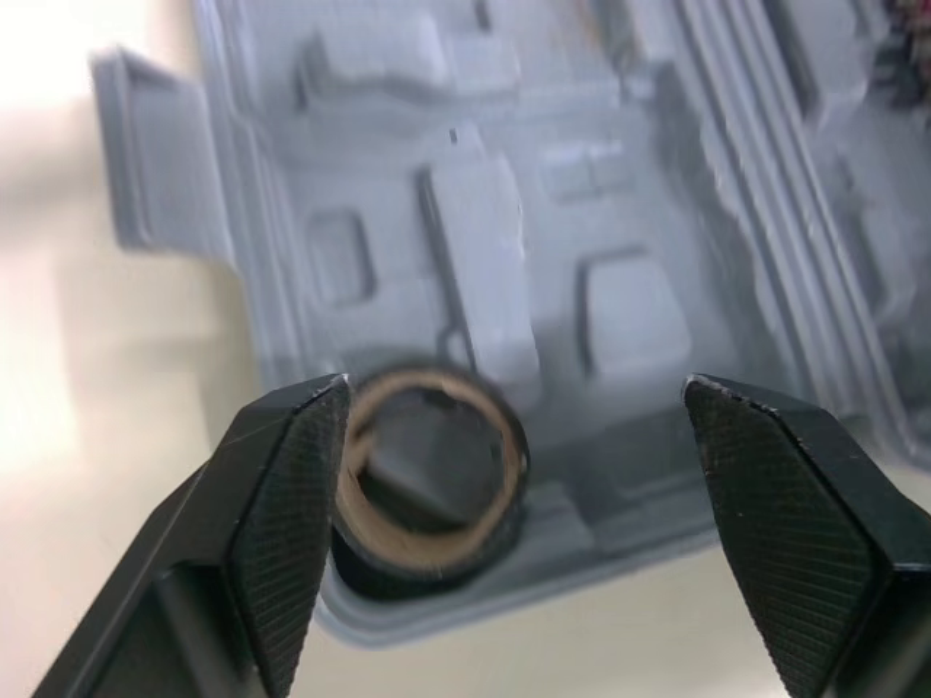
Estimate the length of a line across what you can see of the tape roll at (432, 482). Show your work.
True size ≈ 4.7 cm
Endpoints: (418, 594), (447, 366)
Apparent size = √((447 - 418)² + (594 - 366)²) = 230 px
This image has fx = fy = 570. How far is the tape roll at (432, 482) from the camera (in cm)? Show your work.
Distance = focal length · true size / apparent size = 570 · 4.7 / 230 = 11.6 cm
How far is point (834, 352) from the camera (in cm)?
13.3
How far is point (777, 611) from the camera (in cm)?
7.5
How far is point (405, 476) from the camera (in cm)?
12.1
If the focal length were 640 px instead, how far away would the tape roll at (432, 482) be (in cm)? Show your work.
Distance = focal length · true size / apparent size = 640 · 4.7 / 230 = 13.1 cm
